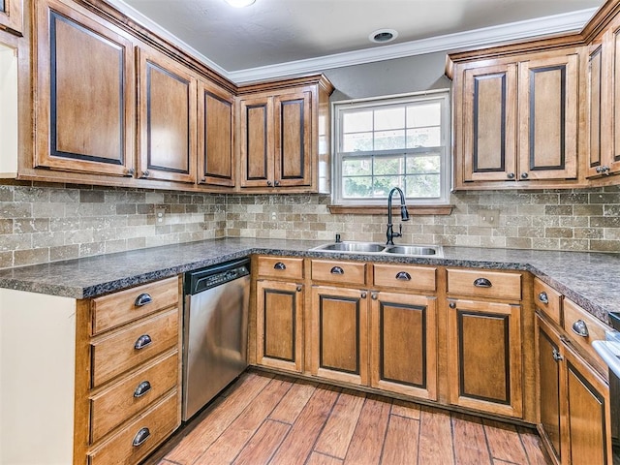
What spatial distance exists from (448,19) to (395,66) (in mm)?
517

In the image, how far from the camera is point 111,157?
1842 millimetres

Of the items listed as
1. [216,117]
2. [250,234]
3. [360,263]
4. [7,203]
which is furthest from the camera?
[250,234]

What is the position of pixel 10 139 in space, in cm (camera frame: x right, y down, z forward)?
(-128, -40, 144)

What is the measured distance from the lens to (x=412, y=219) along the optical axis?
277 centimetres

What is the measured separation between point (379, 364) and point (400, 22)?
7.87ft

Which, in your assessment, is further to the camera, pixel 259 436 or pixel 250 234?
pixel 250 234

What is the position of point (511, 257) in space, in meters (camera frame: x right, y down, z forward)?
(1.25, 0.15, 2.09)

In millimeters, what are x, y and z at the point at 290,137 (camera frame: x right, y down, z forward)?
(-163, -784, 2773)

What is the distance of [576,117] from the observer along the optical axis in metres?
2.06

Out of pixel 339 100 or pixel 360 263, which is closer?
pixel 360 263

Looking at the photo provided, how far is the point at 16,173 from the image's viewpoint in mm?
1437

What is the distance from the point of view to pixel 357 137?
302cm

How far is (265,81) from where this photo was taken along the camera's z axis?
111 inches

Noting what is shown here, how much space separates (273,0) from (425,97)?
1.39m

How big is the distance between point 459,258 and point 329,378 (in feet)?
3.91

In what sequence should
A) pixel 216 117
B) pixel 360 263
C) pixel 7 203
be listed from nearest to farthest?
pixel 7 203
pixel 360 263
pixel 216 117

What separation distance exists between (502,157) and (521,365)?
4.25 ft

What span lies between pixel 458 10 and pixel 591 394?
2.35 metres

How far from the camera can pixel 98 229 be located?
2.14m

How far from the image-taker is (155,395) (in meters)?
1.72

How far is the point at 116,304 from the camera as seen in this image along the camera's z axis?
4.86ft
